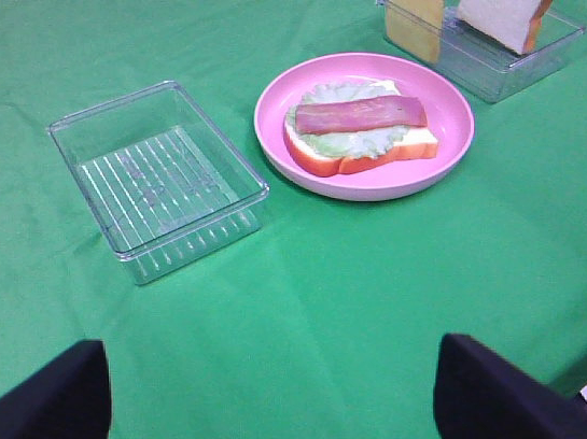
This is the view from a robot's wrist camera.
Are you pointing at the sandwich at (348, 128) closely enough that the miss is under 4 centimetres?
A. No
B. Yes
A
